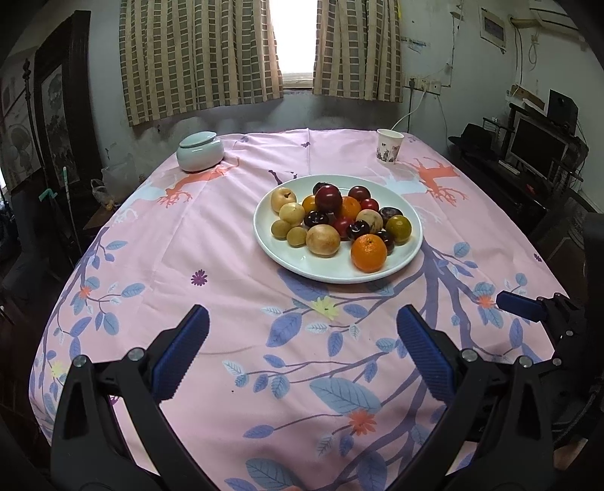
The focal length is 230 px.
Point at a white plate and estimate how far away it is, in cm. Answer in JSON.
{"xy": [336, 268], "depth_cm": 29.5}
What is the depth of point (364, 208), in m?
0.354
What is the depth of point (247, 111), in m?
1.099
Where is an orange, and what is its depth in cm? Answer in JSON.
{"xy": [368, 251], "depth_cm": 27.2}
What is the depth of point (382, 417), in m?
0.156
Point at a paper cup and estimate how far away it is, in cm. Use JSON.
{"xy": [389, 140], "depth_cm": 50.9}
